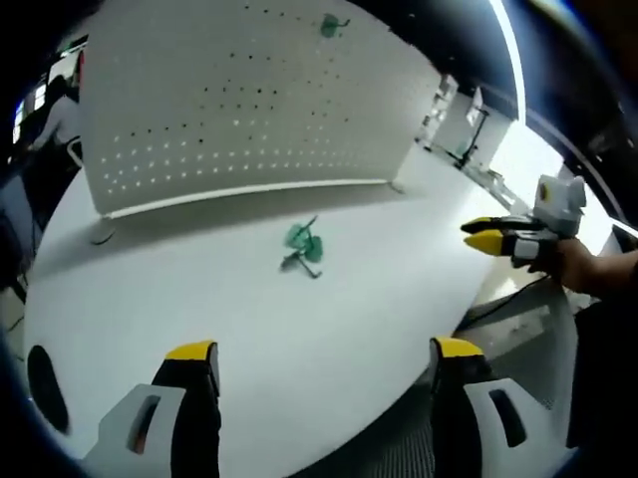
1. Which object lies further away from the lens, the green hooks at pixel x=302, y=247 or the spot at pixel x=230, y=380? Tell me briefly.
The green hooks at pixel x=302, y=247, it's more distant.
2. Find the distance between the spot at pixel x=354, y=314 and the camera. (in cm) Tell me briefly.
Estimated at 23.7 centimeters.
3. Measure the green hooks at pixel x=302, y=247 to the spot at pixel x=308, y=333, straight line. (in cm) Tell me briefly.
approx 12.4 centimeters
